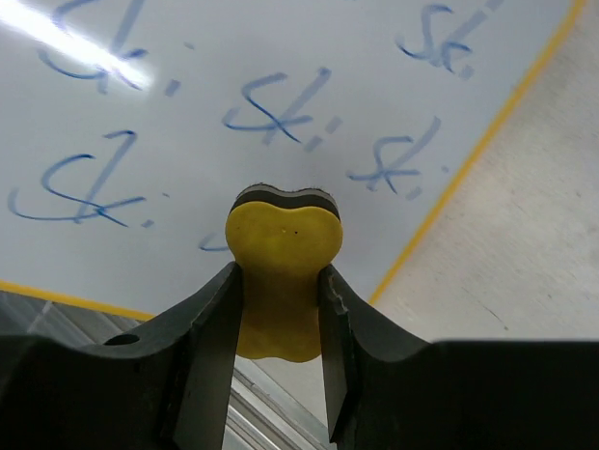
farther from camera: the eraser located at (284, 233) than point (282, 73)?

no

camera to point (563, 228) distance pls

24.2 centimetres

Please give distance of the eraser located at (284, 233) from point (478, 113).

18.0 centimetres

